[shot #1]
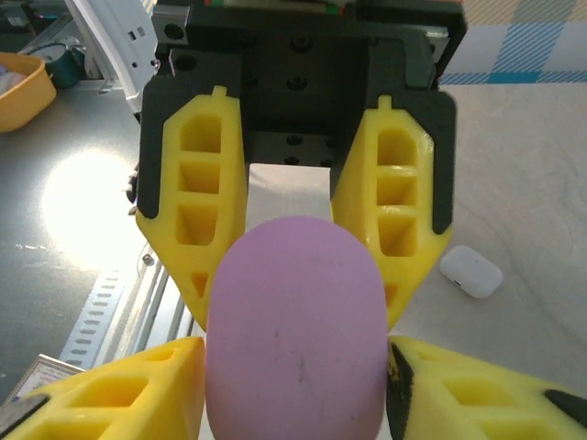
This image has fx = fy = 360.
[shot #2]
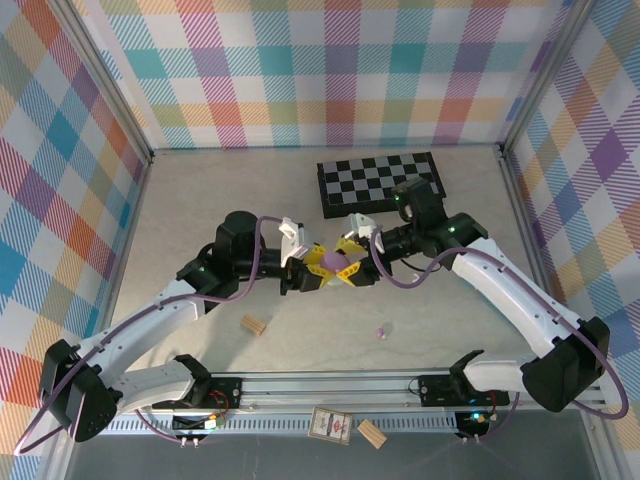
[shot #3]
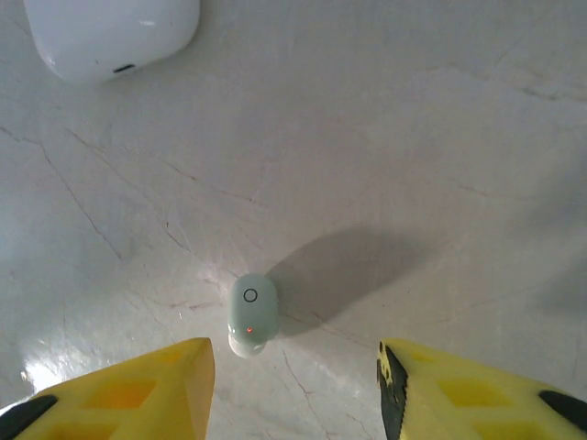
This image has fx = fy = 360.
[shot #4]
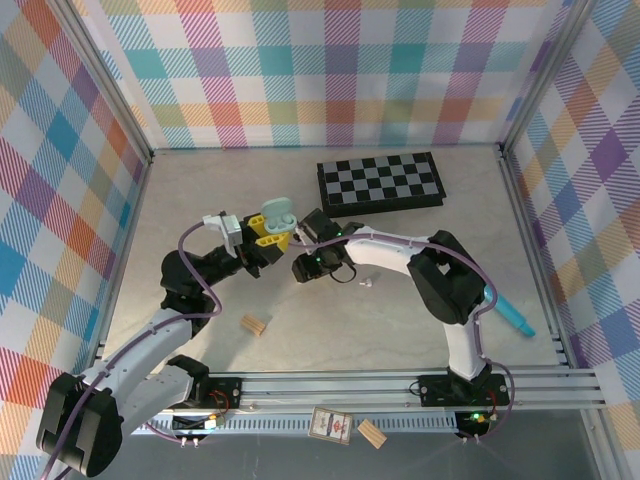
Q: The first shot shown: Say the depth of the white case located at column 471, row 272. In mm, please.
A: 380 mm
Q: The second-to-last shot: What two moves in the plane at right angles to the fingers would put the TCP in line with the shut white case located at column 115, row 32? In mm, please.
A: left 54 mm, up 76 mm
